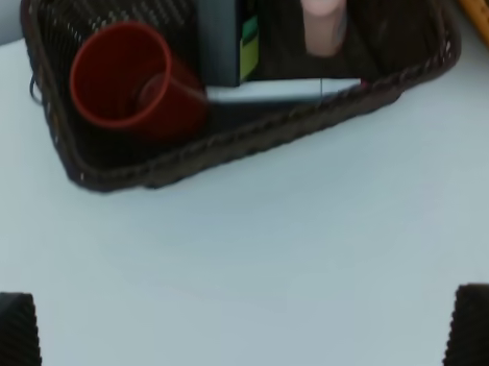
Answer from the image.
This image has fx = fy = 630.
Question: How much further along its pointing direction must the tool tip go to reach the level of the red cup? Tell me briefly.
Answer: Around 0.40 m to go.

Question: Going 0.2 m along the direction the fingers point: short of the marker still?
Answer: yes

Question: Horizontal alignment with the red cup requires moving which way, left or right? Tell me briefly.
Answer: I'm going with left.

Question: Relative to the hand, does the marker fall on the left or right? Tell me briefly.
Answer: Easy: right.

